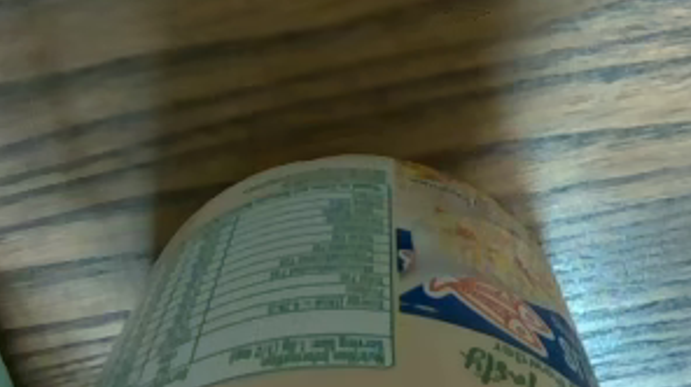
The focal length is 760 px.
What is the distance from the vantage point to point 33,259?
125 mm

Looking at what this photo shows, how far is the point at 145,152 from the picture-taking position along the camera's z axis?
0.379 ft

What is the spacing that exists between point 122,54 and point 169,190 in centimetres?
2.2

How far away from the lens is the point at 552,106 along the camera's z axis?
4.33 inches

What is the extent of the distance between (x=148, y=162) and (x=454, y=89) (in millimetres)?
47

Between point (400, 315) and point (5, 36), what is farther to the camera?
point (5, 36)

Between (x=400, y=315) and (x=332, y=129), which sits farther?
(x=332, y=129)

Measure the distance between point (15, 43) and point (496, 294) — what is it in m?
0.075

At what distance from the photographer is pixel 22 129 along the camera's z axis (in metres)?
0.114

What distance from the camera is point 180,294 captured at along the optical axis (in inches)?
3.64

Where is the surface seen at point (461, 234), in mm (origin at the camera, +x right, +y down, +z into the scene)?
(15, 5, 97)

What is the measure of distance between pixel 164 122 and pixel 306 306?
4.6 centimetres

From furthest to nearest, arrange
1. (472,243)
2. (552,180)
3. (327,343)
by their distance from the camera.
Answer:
(552,180), (472,243), (327,343)

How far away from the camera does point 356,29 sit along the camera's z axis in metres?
0.106

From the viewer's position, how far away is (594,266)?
123 mm

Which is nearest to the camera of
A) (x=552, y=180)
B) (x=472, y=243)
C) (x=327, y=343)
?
(x=327, y=343)

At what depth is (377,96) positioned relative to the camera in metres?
0.110

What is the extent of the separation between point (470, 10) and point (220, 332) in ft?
0.183

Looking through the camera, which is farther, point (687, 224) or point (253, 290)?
point (687, 224)

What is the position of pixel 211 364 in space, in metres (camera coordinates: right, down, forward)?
(-0.013, 0.016, 0.075)

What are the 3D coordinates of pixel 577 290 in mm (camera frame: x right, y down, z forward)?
(39, 16, 125)

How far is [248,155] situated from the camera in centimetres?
11.5

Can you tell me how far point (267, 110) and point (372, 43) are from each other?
1.8 cm
